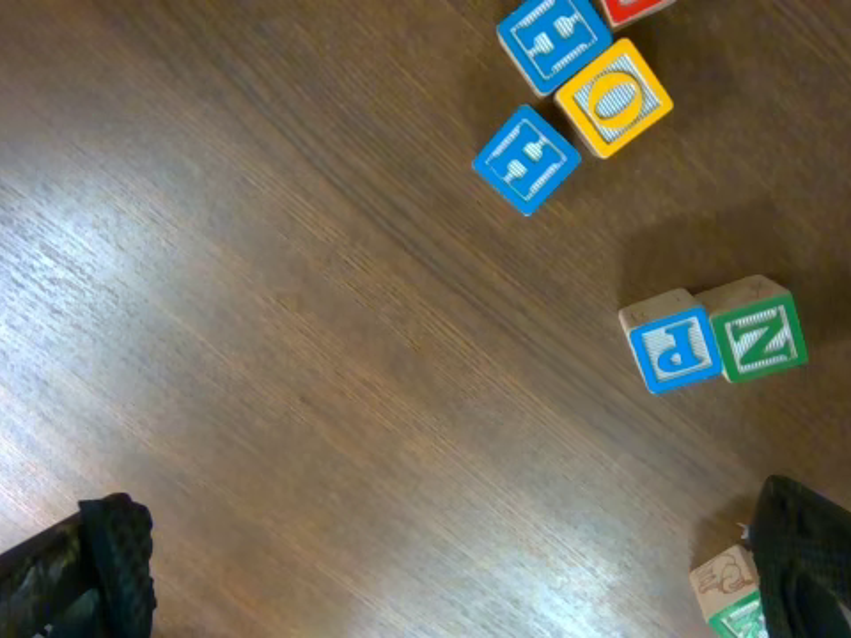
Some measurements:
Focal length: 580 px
Question: If the gripper were to line up with the blue-faced wooden letter cube at column 529, row 158, would it shift left or right?
A: left
B: right
Answer: B

Question: distance from fingertips to the green-faced wooden cube at column 749, row 307?
A: 27.6 centimetres
B: 17.6 centimetres
Answer: B

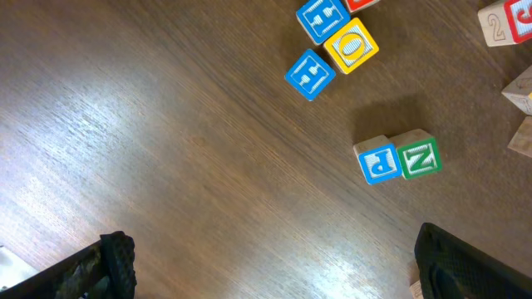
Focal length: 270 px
Question: If the gripper were to line up with the blue-faced wooden letter cube at column 311, row 74, would it shift left or right?
A: left
B: right
Answer: B

Question: distance from fingertips to the plain wooden cube at column 518, row 90?
A: 5.1 centimetres
B: 23.6 centimetres
C: 2.3 centimetres
D: 10.9 centimetres
Answer: B

